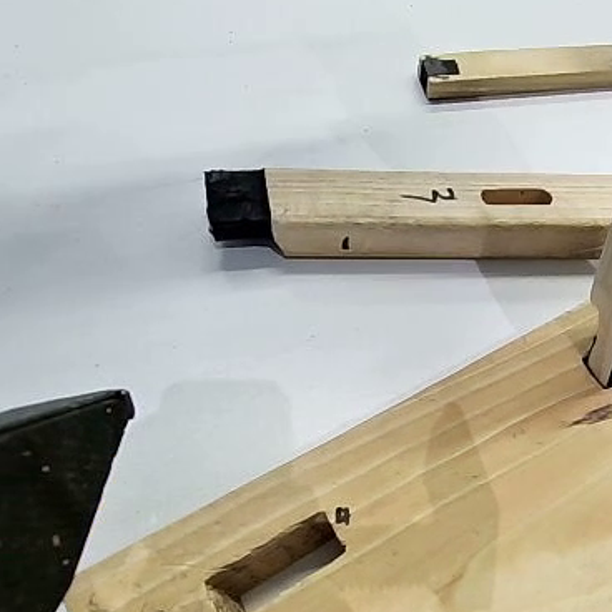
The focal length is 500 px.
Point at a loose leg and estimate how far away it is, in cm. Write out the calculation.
Location: (478, 215)
Opposite edges: (413, 257), (414, 172)
Size in pixels = sqrt((414 - 413)**2 + (257 - 172)**2) = 85 px
Physical size ~ 3.5 cm
Distance from the camera = focal length * physical size / size in pixels = 500 * 3.5 / 85 = 20.6 cm
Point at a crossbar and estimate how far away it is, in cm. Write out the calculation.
Location: (546, 69)
Opposite edges: (534, 49), (536, 93)
Size in pixels = sqrt((536 - 534)**2 + (93 - 49)**2) = 44 px
Physical size ~ 2.4 cm
Distance from the camera = focal length * physical size / size in pixels = 500 * 2.4 / 44 = 27.3 cm
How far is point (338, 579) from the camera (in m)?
0.14
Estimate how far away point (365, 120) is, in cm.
26.0
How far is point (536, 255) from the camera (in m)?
0.21
